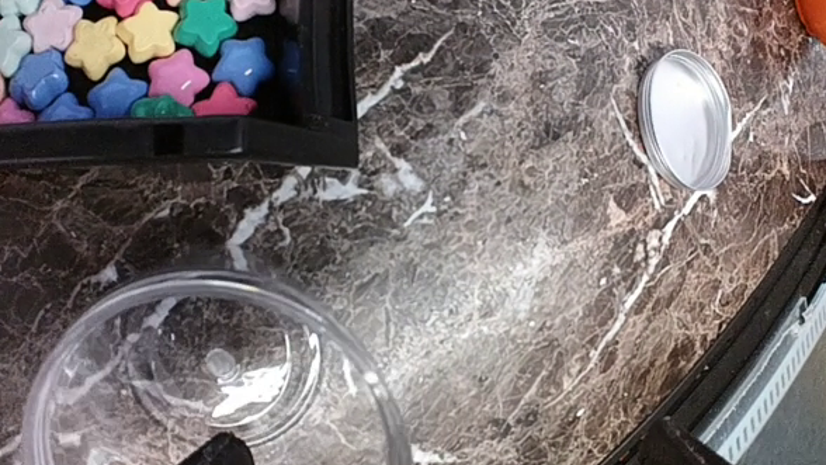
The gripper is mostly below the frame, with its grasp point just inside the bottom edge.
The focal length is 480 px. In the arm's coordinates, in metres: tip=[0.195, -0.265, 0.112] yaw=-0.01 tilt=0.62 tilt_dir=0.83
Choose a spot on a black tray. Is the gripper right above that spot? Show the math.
Black tray: at (298, 134)
Spot straight below the gripper: (337, 351)
Offset right in the image ≈ -0.023 m
Offset up in the image ≈ 0.075 m
Image right, in the arm's axes = (cos(yaw), sin(yaw)) = (cos(-0.01), sin(-0.01)) = (1.000, -0.010)
Image up, in the arm's axes = (-sin(yaw), cos(yaw)) = (0.010, 1.000)
Move = offset right · image right + offset up · image up = -0.023 · (1.000, -0.010) + 0.075 · (0.010, 1.000) = (-0.022, 0.075) m
New position = tip + move = (0.195, -0.265) + (-0.022, 0.075) = (0.173, -0.190) m
Length of the move = √((-0.022)² + 0.075²) = 0.078 m
Lined up (within 0.02 m)? 0.078 ≥ 0.02, so no
